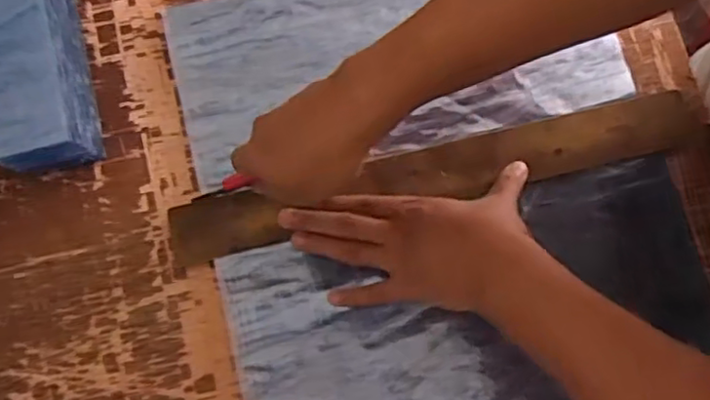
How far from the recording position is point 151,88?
548 mm

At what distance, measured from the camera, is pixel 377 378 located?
51.1 centimetres

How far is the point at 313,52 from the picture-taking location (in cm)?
54.6

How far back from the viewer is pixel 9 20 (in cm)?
48.2

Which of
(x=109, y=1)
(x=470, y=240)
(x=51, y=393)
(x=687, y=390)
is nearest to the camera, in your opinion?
(x=687, y=390)

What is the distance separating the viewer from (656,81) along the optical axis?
564mm

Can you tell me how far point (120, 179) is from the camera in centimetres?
53.5

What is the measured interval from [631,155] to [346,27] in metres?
0.263

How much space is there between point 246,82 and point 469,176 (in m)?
0.203

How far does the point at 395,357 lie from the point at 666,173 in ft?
0.902

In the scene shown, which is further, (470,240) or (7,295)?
(7,295)

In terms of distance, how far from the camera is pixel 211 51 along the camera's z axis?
0.542 meters

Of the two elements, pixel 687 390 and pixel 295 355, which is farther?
pixel 295 355

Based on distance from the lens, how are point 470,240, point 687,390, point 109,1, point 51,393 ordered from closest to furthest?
1. point 687,390
2. point 470,240
3. point 51,393
4. point 109,1

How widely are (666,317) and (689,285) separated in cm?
3.3

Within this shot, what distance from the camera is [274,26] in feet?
1.808

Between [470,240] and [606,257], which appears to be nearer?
[470,240]

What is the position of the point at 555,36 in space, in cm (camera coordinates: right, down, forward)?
(11.4, -9.3, 36.6)

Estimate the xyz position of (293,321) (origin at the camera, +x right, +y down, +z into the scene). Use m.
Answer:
(-0.049, 0.095, 0.515)

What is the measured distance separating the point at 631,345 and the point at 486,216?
0.129 metres

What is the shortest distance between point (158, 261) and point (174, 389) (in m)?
0.100

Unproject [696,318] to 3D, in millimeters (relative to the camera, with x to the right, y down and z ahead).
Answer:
(282, 97, 545)

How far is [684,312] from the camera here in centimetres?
54.6
